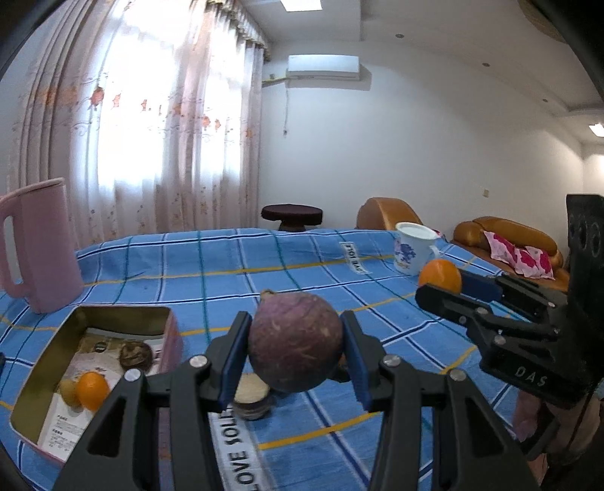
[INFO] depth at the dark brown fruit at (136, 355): 7 inches.
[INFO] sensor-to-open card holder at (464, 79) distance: Not in frame.
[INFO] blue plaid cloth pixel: (227, 264)
